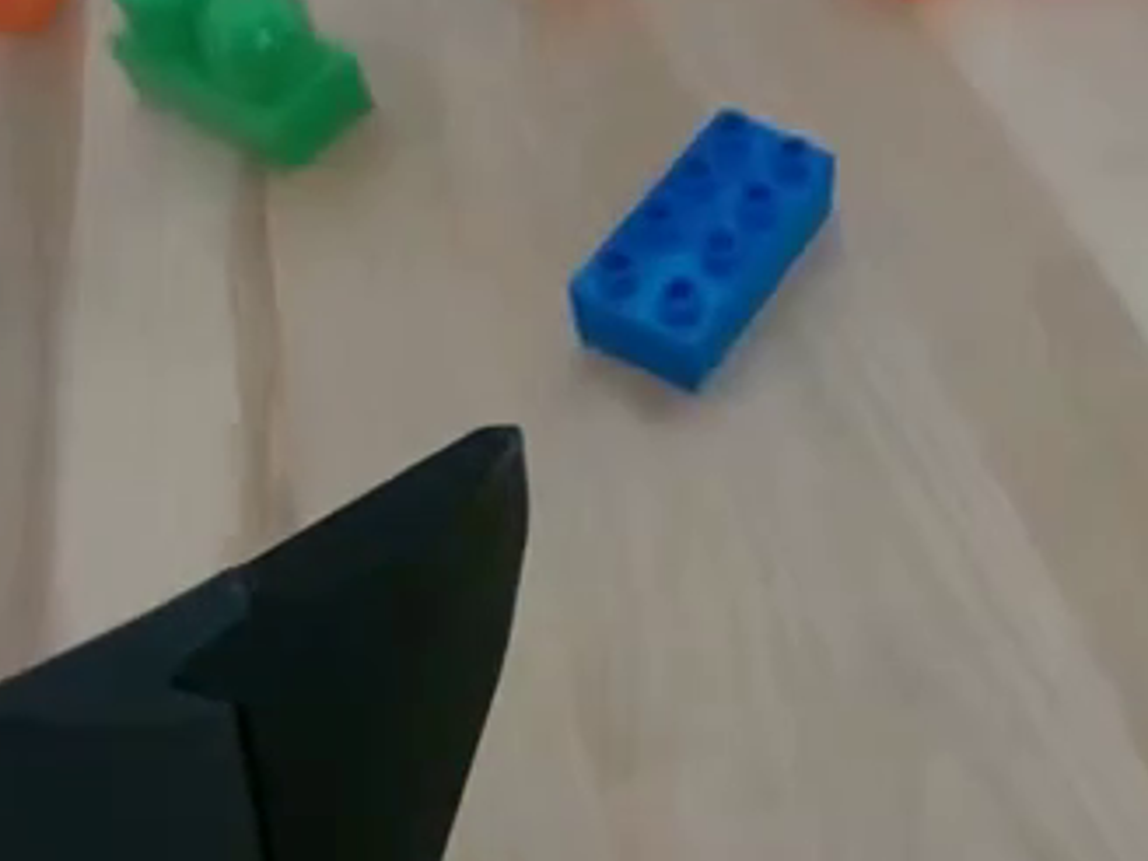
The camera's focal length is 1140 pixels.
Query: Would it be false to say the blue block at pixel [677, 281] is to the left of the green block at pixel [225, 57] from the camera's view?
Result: yes
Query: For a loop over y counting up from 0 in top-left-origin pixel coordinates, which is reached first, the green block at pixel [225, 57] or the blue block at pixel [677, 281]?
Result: the green block
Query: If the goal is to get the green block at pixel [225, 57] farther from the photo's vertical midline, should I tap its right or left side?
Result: right
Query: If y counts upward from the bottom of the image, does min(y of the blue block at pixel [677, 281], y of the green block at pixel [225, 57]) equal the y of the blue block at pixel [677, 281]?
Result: yes
